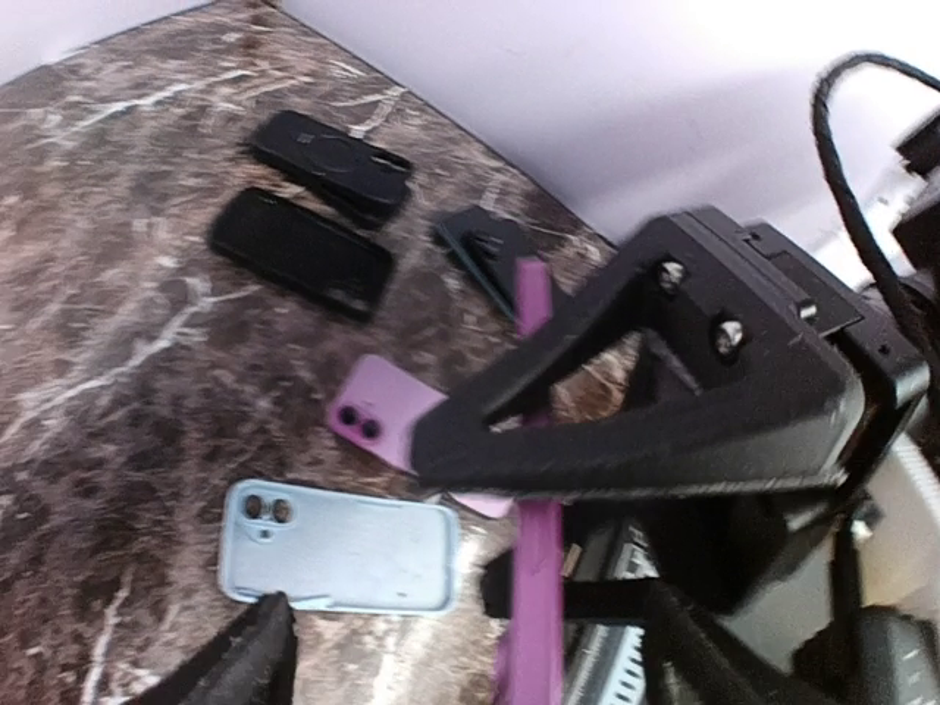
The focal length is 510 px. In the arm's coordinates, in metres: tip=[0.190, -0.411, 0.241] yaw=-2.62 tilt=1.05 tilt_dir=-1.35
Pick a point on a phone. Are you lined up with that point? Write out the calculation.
Phone: pixel (529, 588)
Spot straight below the gripper: (297, 625)
Offset right in the picture ≈ 0.010 m
Offset up in the picture ≈ 0.007 m
Picture right, in the arm's axes = (cos(yaw), sin(yaw)) = (cos(-2.62), sin(-2.62)) = (-0.867, -0.498)
Picture up, in the arm's axes = (-sin(yaw), cos(yaw)) = (0.498, -0.867)
Move = offset right · picture right + offset up · picture up = 0.010 · (-0.867, -0.498) + 0.007 · (0.498, -0.867) = (-0.005, -0.011) m
Goal = tip + move = (0.190, -0.411) + (-0.005, -0.011) = (0.185, -0.422) m
Length of the move = √((-0.005)² + (-0.011)²) = 0.012 m
Lined up (within 0.02 m)? 0.012 < 0.02, so yes
